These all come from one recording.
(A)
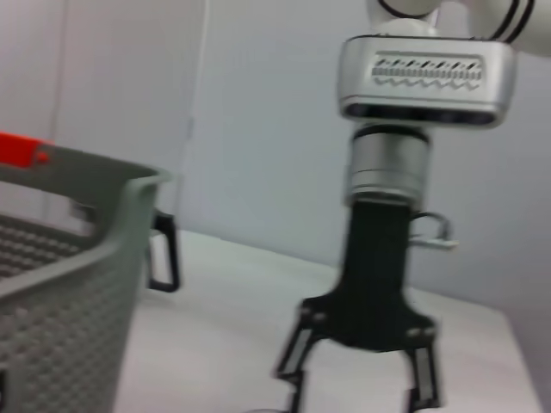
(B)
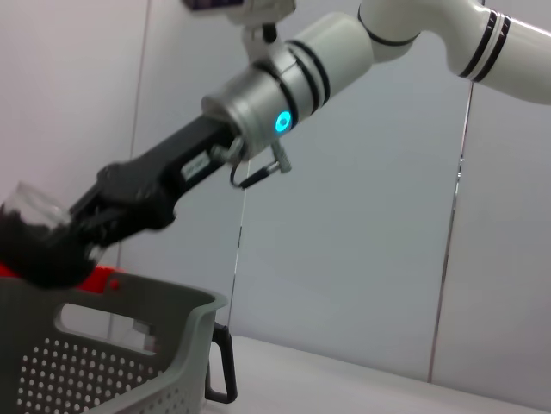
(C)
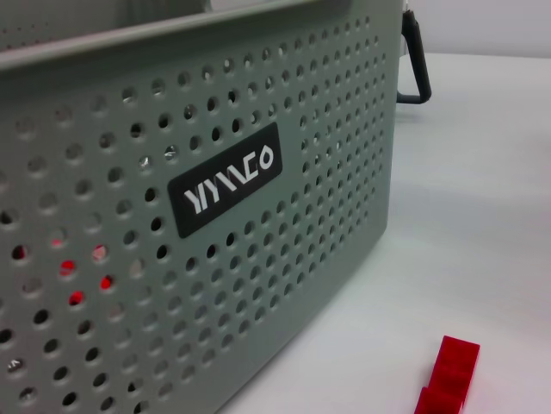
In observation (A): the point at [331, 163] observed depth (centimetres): 92
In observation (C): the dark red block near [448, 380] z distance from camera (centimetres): 22
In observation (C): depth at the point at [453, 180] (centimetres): 42
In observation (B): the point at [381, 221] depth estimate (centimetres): 95
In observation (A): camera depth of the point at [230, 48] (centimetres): 94
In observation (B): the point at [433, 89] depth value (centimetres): 93
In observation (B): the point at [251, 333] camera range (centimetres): 102
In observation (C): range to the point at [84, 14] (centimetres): 39
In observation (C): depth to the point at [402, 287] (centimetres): 29
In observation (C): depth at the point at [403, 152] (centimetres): 48
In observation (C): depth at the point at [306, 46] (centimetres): 20
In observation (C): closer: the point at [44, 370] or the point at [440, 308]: point at [44, 370]
